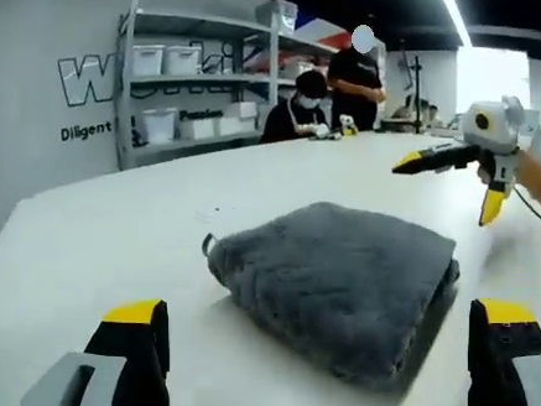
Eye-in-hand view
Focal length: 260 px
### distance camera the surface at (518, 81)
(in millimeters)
About 3296 mm from the camera.

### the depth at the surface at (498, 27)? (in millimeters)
Roughly 2870 mm.

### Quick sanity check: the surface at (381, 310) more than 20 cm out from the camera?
no

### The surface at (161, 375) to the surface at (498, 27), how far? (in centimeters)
My estimate is 645 cm.

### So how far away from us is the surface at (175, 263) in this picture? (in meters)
Looks like 0.30 m.

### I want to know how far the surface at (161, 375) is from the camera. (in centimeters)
7 cm, roughly.

